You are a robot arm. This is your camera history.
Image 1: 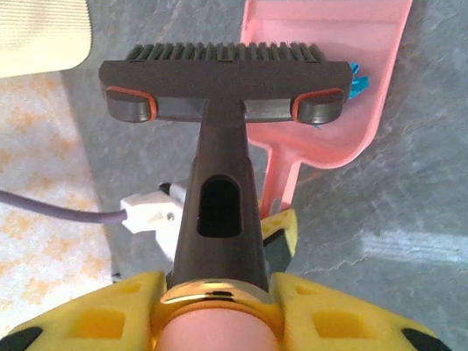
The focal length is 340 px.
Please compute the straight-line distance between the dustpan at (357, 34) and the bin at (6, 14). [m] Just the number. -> 0.489
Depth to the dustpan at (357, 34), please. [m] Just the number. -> 0.255
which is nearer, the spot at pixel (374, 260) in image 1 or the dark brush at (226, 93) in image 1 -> dark brush at (226, 93) in image 1
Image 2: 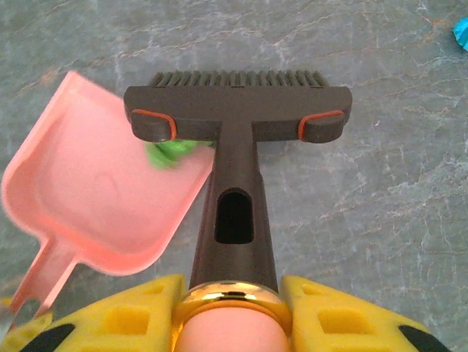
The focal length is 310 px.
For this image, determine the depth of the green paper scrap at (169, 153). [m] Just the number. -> 0.256
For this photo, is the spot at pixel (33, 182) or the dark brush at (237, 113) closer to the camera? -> dark brush at (237, 113)
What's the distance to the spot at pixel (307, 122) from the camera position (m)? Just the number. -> 0.166
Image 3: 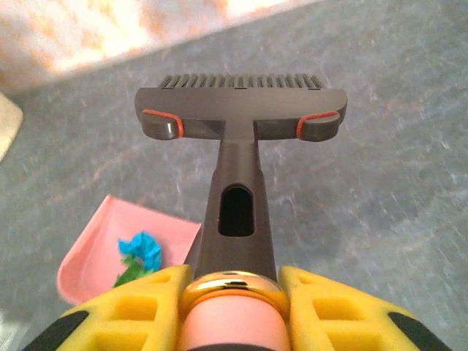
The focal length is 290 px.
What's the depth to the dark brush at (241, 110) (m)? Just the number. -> 0.176
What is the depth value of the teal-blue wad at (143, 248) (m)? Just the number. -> 0.346
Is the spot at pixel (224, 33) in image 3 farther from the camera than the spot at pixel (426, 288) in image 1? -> yes
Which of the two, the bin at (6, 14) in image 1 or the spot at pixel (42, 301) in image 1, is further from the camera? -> spot at pixel (42, 301) in image 1
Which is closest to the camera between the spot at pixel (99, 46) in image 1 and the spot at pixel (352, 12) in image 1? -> spot at pixel (352, 12) in image 1
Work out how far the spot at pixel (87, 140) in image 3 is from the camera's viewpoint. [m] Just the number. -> 0.511
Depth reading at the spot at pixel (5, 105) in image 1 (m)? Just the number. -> 0.688
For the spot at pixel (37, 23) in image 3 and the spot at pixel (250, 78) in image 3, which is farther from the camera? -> spot at pixel (37, 23) in image 3
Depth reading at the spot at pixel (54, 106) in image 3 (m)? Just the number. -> 0.598
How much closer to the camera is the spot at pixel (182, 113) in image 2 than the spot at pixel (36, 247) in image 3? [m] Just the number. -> 0.255
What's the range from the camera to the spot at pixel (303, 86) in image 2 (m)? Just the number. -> 0.197
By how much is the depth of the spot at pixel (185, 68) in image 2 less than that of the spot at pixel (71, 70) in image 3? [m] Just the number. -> 0.372
